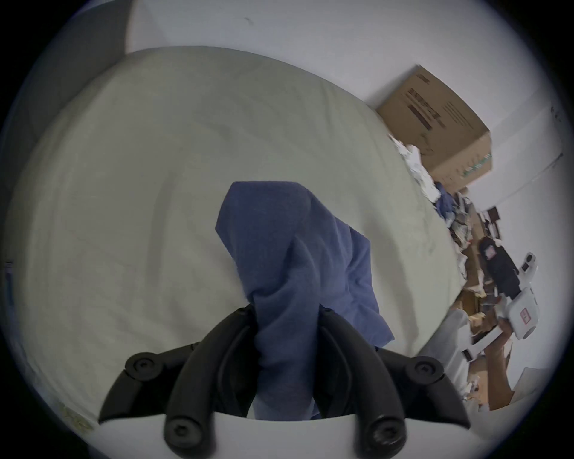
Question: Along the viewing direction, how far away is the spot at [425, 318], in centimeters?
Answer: Approximately 30.7 cm

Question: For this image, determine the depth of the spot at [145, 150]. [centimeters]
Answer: Approximately 17.2 cm

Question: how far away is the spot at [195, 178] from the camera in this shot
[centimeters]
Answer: Approximately 19.4 cm

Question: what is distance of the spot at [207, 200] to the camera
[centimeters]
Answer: Approximately 19.2 cm

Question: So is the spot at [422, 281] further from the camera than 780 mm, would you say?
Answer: No

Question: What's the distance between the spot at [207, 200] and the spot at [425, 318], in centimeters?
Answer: Approximately 54.4 cm

